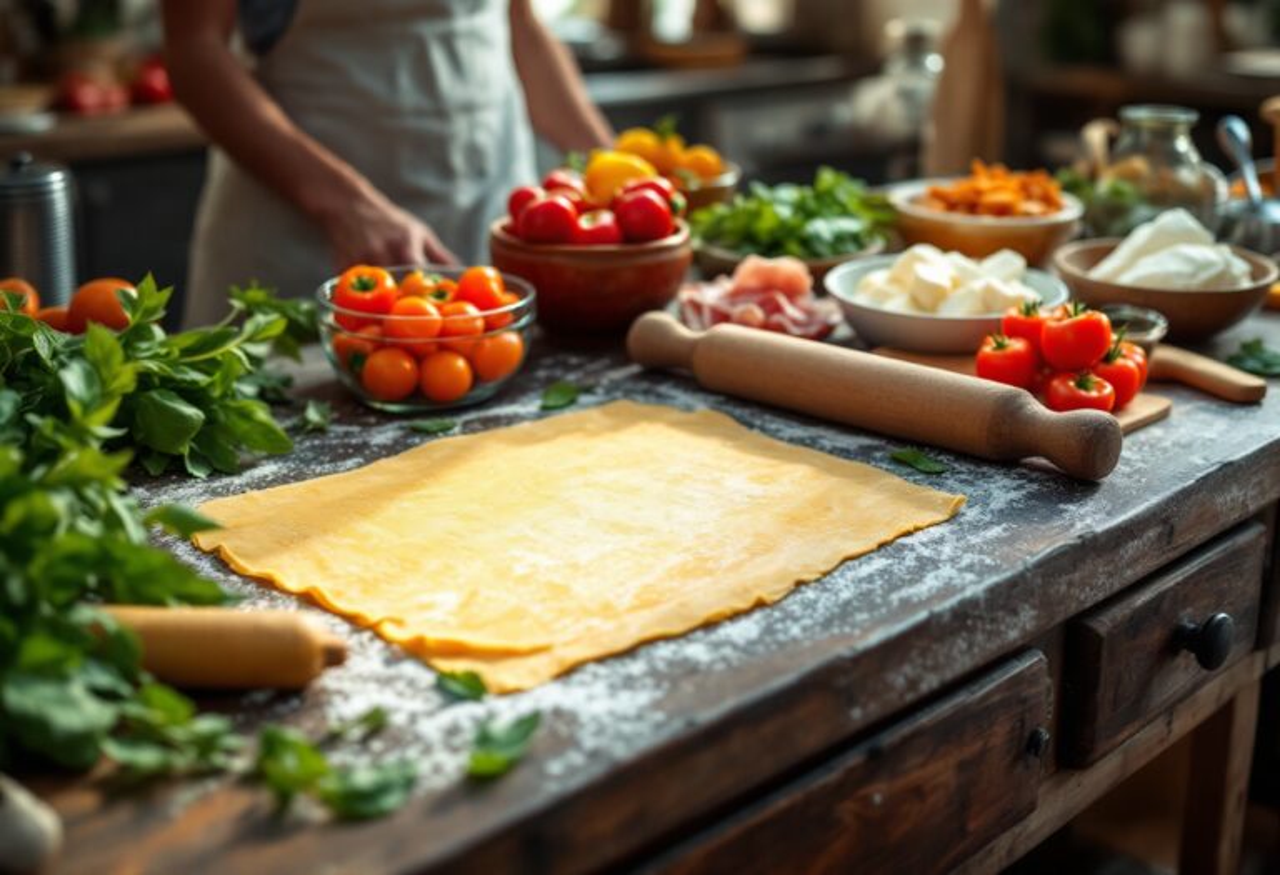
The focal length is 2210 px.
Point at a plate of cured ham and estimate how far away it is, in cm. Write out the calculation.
Position in the image: (760, 300)
Edges: (677, 295), (839, 307)
Span in pixels = sqrt((839 - 677)**2 + (307 - 295)**2) = 162 px
Real span ~ 14.3 cm
Distance from the camera = focal length * real span / span in pixels = 2210 * 14.3 / 162 = 195.1 cm
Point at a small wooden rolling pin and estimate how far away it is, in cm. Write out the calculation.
Position in the image: (880, 395)
Edges: (630, 335), (1117, 452)
Span in pixels = sqrt((1117 - 630)**2 + (452 - 335)**2) = 501 px
Real span ~ 39.1 cm
Distance from the camera = focal length * real span / span in pixels = 2210 * 39.1 / 501 = 172.5 cm
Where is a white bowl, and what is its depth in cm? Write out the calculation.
Position in the image: (922, 322)
Edges: (840, 309), (1064, 302)
Span in pixels = sqrt((1064 - 840)**2 + (309 - 302)**2) = 224 px
Real span ~ 19.1 cm
Distance from the camera = focal length * real span / span in pixels = 2210 * 19.1 / 224 = 188.4 cm
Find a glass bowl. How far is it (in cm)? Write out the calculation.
Position in the image: (452, 340)
Edges: (325, 355), (529, 340)
Span in pixels = sqrt((529 - 325)**2 + (355 - 340)**2) = 205 px
Real span ~ 16.6 cm
Distance from the camera = focal length * real span / span in pixels = 2210 * 16.6 / 205 = 179.0 cm
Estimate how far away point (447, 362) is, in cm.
178.6
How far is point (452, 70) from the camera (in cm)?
244.9
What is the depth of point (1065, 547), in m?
1.543
